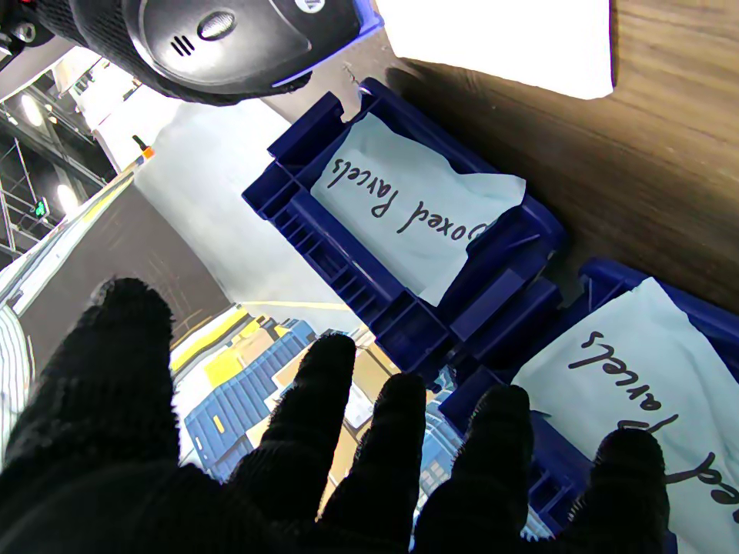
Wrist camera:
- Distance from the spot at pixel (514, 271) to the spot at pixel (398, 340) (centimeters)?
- About 8.8 centimeters apart.
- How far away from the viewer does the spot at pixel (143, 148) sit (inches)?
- Its depth is about 37.6 inches.
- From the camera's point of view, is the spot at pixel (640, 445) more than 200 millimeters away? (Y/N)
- N
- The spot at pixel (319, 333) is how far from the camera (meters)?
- About 0.632 meters.
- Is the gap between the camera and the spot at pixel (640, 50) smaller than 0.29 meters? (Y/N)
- Y
